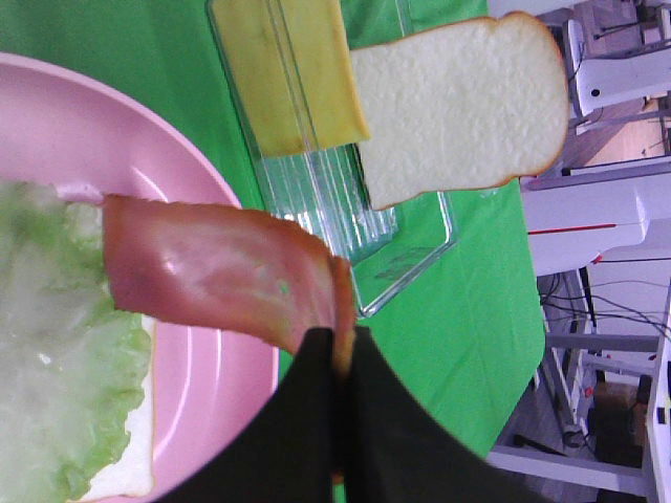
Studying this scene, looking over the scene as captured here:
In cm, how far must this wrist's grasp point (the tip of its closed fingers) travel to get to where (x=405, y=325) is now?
28.4

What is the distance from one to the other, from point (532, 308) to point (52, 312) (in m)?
0.578

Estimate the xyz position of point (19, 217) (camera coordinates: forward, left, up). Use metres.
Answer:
(0.163, 0.098, 0.003)

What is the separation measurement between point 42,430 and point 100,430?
0.062ft

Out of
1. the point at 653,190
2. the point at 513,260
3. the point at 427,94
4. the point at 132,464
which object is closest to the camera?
the point at 132,464

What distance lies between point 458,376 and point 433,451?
414 mm

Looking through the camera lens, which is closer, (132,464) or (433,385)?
(132,464)

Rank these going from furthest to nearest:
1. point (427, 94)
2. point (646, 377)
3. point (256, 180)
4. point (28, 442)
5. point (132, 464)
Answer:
point (646, 377) → point (427, 94) → point (256, 180) → point (132, 464) → point (28, 442)

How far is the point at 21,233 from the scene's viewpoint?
0.532ft

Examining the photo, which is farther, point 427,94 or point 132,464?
point 427,94

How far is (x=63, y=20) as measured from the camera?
20.9cm

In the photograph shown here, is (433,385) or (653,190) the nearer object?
(433,385)

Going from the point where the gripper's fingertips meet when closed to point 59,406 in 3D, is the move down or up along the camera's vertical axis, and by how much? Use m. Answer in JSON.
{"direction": "down", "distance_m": 0.025}

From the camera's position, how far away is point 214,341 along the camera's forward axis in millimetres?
238

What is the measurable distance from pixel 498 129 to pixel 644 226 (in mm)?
1621

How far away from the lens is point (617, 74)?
3567 millimetres

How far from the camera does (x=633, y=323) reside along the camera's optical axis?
340.8cm

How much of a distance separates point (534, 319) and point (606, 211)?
1229mm

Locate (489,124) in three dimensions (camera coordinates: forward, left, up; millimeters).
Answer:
(315, -94, 63)

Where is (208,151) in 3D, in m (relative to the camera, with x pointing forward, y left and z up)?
(0.260, 0.063, 0.039)

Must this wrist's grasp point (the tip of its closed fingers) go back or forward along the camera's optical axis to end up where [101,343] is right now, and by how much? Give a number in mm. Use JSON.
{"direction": "forward", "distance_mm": 57}

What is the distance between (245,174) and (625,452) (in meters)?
3.703

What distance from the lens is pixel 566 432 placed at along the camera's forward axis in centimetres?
327.7

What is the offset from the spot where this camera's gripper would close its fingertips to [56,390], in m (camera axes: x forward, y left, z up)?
(0.045, 0.088, -0.020)

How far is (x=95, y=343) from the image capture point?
17.7 cm

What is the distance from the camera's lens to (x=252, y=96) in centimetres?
27.0

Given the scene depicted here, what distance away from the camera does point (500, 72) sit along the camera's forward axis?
1.000 feet
